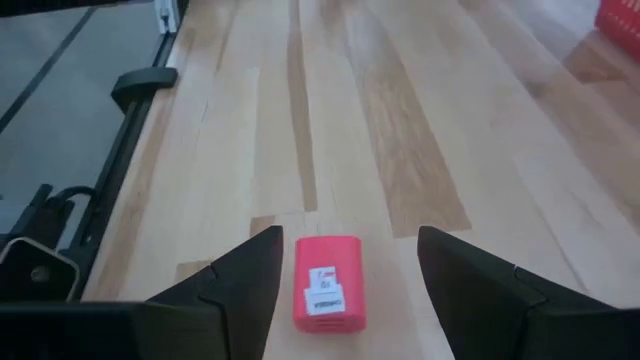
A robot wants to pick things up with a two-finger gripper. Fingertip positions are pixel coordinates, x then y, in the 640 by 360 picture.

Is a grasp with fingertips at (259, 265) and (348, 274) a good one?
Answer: No

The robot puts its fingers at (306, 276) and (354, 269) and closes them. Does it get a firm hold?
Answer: No

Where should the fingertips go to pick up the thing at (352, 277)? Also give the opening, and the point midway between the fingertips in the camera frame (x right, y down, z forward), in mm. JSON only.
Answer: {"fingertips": [[278, 293], [384, 291]], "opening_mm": 55, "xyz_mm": [5, 57, 167]}

